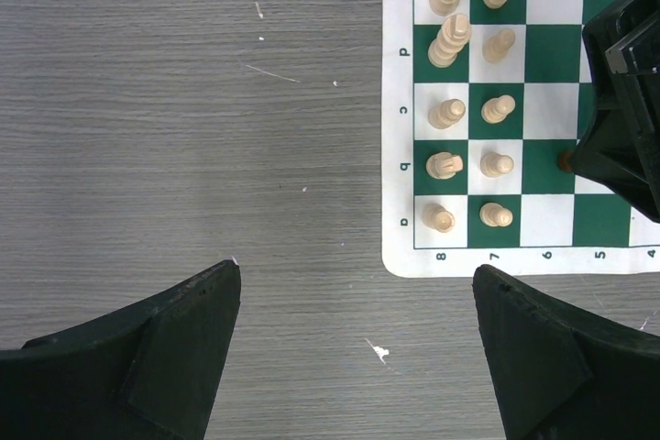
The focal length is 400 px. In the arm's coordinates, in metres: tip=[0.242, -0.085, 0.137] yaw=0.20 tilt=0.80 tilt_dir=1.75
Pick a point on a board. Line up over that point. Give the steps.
Board: at (579, 233)
Going straight down, the gripper lands at: (353, 234)
Offset right in the picture ≈ 0.157 m
Offset up in the picture ≈ 0.001 m
Picture right, in the arm's axes = (cos(yaw), sin(yaw)) = (cos(0.20), sin(0.20)) = (0.980, 0.199)
Picture up, in the arm's axes = (-sin(yaw), cos(yaw)) = (-0.199, 0.980)
Move = offset right * picture right + offset up * picture up = 0.157 * (0.980, 0.199) + 0.001 * (-0.199, 0.980) = (0.154, 0.032) m
Target = tip + move = (0.242, -0.085) + (0.154, 0.032) = (0.396, -0.053) m
Length of the move = sqrt(0.154^2 + 0.032^2) = 0.157 m
Lined up to begin with (within 0.02 m)? 0.157 >= 0.02, so no
